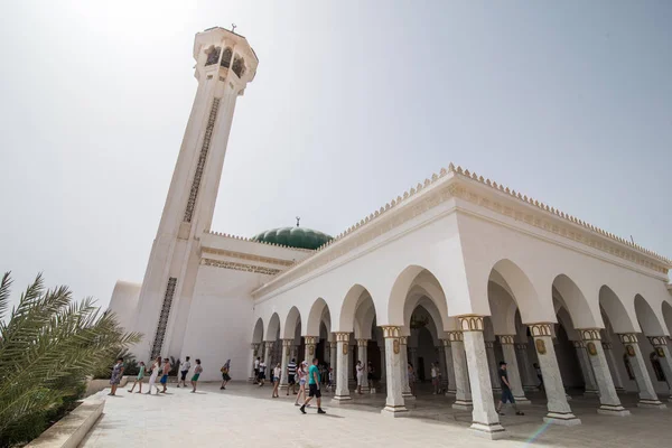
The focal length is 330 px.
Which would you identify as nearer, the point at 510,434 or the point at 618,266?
the point at 510,434

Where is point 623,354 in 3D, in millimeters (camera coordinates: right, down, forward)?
(10883, 4943, 12484)

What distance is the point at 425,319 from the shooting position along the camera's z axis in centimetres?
1513

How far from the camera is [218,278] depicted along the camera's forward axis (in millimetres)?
16484

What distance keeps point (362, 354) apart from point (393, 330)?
4.03m

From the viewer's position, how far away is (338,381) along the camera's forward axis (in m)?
9.16

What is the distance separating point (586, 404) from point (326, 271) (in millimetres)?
7993

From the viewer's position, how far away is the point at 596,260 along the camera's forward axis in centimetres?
923

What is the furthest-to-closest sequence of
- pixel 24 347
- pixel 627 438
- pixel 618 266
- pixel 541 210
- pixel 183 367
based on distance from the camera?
pixel 183 367, pixel 618 266, pixel 541 210, pixel 627 438, pixel 24 347

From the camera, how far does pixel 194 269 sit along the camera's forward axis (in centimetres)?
1644

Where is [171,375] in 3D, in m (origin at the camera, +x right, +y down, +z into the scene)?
(-7.01, 6.48, 14.08)

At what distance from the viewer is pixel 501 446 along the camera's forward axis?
15.3 ft

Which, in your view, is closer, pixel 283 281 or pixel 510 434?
pixel 510 434

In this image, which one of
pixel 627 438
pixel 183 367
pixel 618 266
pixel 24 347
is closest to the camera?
pixel 24 347

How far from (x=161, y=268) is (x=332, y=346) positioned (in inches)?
353

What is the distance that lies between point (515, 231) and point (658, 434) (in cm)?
412

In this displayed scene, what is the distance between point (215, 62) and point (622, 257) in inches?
859

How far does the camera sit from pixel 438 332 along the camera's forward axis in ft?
37.9

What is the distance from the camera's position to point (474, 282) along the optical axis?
624cm

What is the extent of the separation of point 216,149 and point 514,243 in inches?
630

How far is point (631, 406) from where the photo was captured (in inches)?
338

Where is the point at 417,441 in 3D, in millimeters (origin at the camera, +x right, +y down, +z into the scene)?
(1193, 3202, 4844)

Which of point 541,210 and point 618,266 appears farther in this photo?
point 618,266
